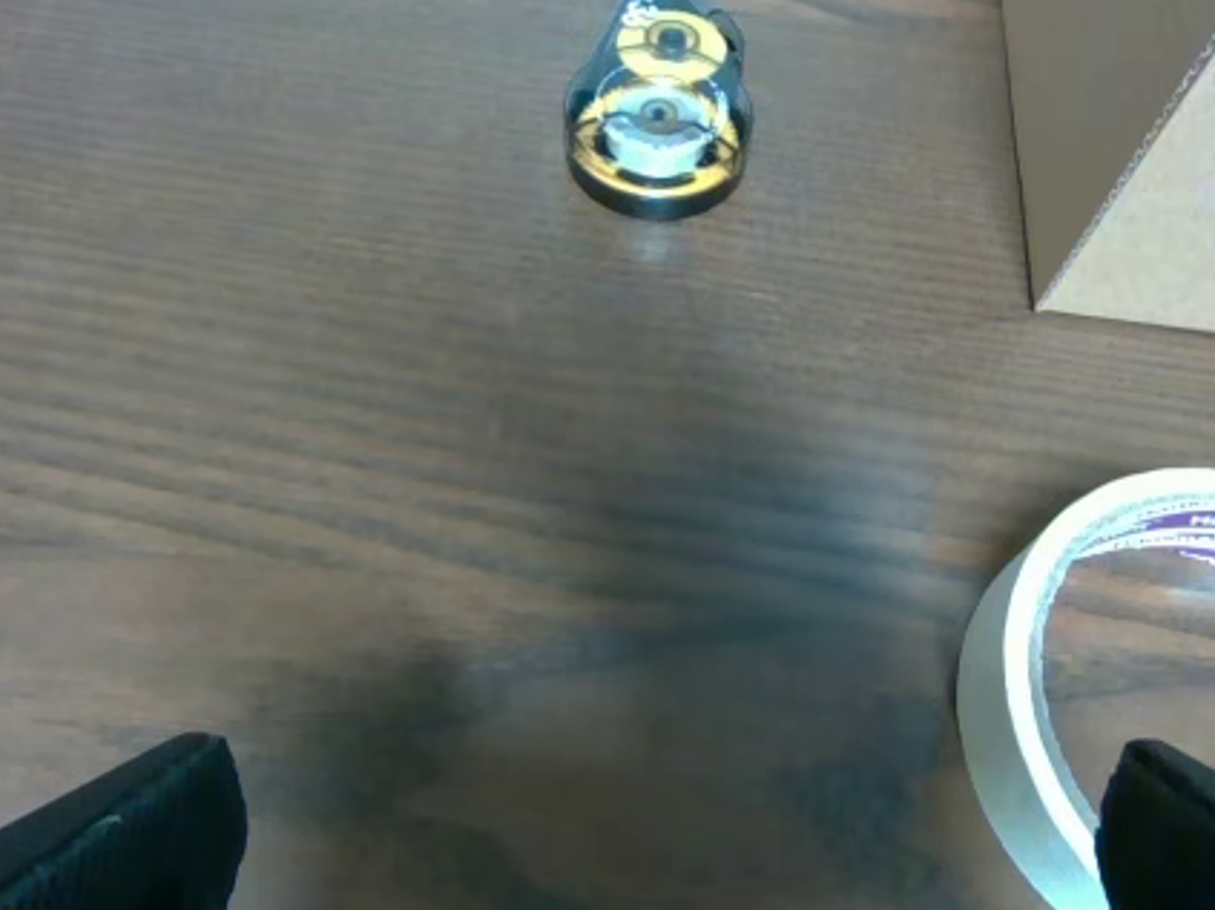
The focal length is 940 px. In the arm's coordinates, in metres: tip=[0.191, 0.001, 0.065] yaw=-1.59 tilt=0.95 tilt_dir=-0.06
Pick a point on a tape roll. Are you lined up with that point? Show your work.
Tape roll: pixel (1210, 515)
Going straight down, the gripper lands at: (628, 858)
Offset right in the picture ≈ 0.112 m
Offset up in the picture ≈ 0.062 m
Picture right, in the arm's axes = (cos(yaw), sin(yaw)) = (cos(-1.59), sin(-1.59)) = (-0.019, -1.000)
Picture up, in the arm's axes = (-sin(yaw), cos(yaw)) = (1.000, -0.019)
Move = offset right * picture right + offset up * picture up = 0.112 * (-0.019, -1.000) + 0.062 * (1.000, -0.019) = (0.060, -0.113) m
New position = tip + move = (0.191, 0.001) + (0.060, -0.113) = (0.251, -0.112) m
Length of the move = sqrt(0.060^2 + (-0.113)^2) = 0.128 m
Lined up (within 0.02 m)? 0.128 >= 0.02, so no
